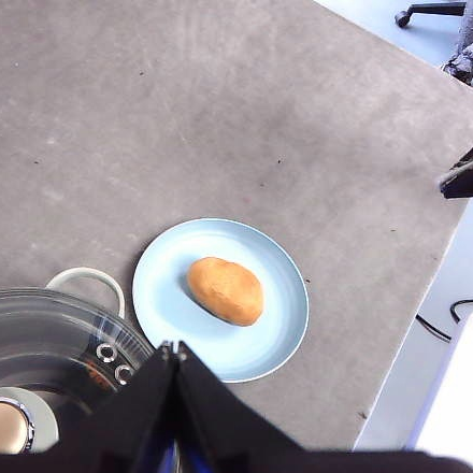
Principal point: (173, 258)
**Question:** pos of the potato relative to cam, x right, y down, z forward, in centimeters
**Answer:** 5.4, 3.4, 51.1

